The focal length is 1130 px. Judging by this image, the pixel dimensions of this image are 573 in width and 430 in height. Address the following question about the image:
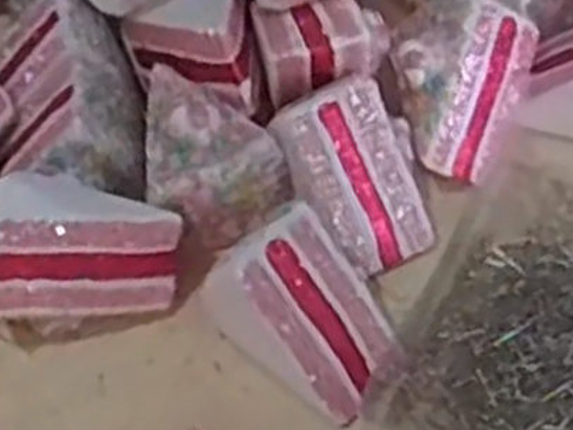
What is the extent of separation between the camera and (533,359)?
513mm

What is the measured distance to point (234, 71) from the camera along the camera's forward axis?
1.828 ft

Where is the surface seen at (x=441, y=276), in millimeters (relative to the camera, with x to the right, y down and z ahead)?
(77, 30, 556)

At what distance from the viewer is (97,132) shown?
54.5cm

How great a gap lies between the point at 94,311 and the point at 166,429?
64 mm

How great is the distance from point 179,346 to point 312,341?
7.3cm

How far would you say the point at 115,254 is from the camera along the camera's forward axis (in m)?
0.517

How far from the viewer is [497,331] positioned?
0.523 meters

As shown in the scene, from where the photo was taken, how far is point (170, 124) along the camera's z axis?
1.772 feet

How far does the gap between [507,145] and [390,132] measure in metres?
0.078

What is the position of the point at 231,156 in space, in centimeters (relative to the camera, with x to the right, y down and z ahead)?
(-2.6, -2.7, 53.6)

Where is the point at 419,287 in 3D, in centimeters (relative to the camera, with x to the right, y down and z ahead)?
(6.5, 3.5, 55.0)

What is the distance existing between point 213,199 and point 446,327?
0.414 ft

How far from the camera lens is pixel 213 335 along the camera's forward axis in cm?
53.5

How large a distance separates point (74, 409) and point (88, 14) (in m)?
0.211

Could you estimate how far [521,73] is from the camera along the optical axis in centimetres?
58.8

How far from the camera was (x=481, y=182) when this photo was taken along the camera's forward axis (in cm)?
58.4
